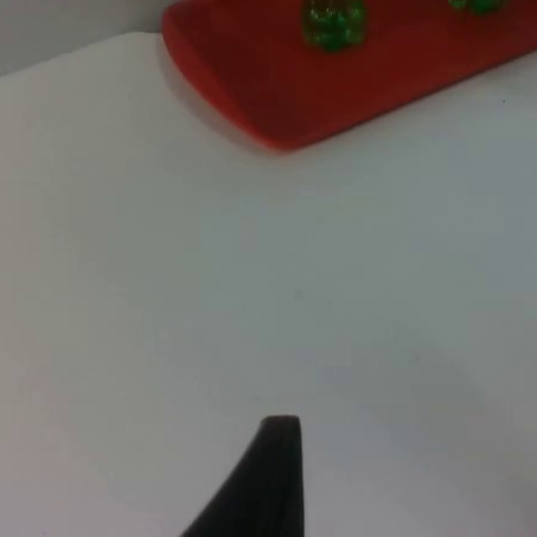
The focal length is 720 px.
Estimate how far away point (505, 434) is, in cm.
43.2
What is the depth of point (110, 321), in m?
0.51
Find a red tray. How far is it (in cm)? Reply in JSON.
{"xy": [235, 42], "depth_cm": 70.8}
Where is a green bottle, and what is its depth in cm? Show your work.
Location: (332, 8)
Opposite edges: (303, 10), (364, 7)
Apparent span = sqrt((364 - 303)**2 + (10 - 7)**2) = 61 px
True span ~ 5.7 cm
Depth = focal length * true span / apparent span = 720 * 5.7 / 61 = 67.3 cm
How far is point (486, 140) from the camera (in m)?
0.60
